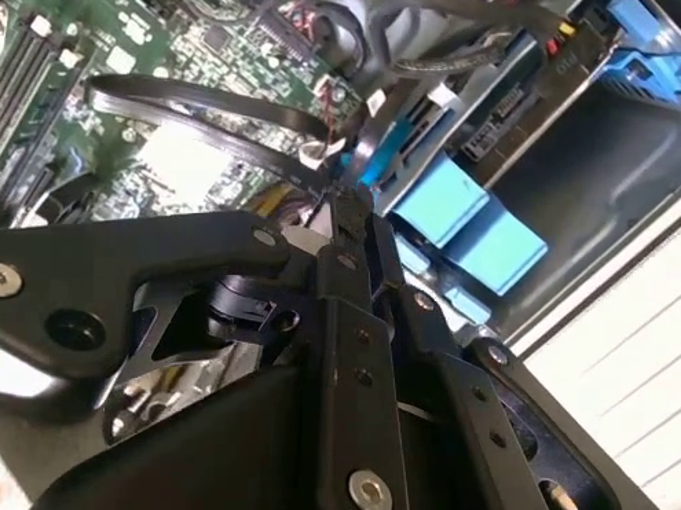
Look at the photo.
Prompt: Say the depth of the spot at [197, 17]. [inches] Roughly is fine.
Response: 12 in from the camera.

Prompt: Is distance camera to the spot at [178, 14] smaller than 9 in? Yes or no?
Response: No

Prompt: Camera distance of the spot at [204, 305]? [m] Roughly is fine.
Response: 0.10 m.

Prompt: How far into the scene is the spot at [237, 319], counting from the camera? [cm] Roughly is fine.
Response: Looks like 10 cm.

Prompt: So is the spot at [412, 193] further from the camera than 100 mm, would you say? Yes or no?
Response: Yes

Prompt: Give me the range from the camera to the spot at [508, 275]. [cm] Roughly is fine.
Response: That's 20 cm.

